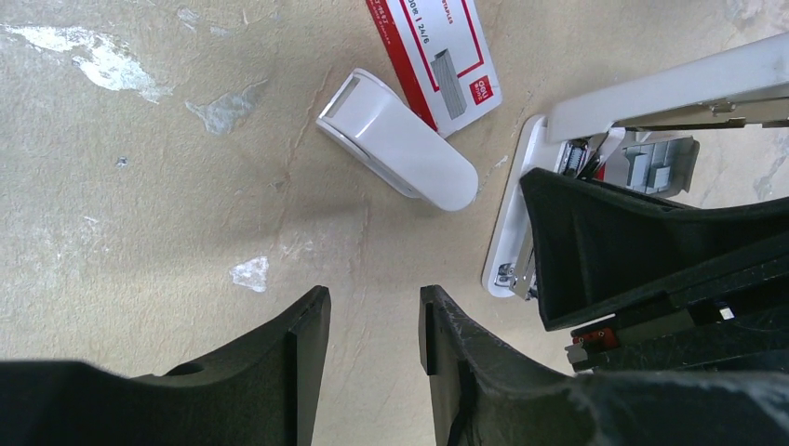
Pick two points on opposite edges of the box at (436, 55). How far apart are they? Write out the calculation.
True size ~ 4.0 cm
Edge pixels: (396, 72), (483, 36)
Size in pixels = sqrt((483 - 396)**2 + (72 - 36)**2) = 94 px
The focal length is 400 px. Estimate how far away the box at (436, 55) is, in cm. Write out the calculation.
Depth = focal length * true size / size in pixels = 400 * 4.0 / 94 = 17.0 cm
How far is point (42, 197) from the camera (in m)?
0.137
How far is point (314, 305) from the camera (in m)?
0.117
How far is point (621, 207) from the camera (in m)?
0.152
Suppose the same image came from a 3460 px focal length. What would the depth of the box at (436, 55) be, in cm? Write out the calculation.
Depth = focal length * true size / size in pixels = 3460 * 4.0 / 94 = 147.2 cm
